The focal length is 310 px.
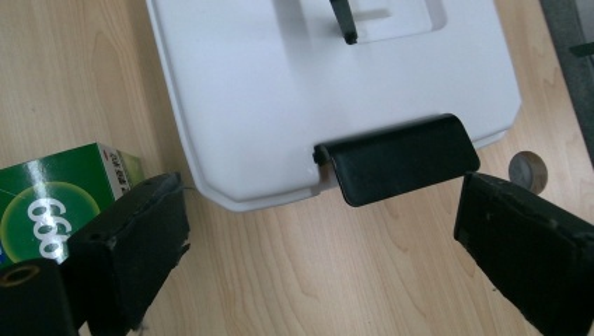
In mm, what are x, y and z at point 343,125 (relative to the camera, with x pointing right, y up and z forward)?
(22, 20, 141)

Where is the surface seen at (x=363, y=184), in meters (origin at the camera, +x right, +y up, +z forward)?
(0.027, -0.007, 0.125)

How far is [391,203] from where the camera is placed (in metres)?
0.296

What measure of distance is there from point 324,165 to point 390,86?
0.051 metres

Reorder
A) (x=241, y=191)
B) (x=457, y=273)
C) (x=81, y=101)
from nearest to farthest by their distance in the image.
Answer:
(x=241, y=191) < (x=81, y=101) < (x=457, y=273)

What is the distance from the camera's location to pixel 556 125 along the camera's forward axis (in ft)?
1.110

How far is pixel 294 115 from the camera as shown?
0.453ft

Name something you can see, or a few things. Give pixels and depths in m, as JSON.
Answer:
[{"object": "small dark disc", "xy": [527, 170], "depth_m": 0.329}]

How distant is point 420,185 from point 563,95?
343 millimetres

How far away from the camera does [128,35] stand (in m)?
0.270

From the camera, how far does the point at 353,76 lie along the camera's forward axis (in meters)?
0.145

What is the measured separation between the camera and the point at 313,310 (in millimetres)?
273

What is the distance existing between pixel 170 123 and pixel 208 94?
0.154m

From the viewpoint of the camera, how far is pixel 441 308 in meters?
0.294

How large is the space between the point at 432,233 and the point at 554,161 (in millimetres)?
169

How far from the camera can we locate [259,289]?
26.7cm

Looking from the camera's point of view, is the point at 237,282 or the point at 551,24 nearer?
the point at 237,282
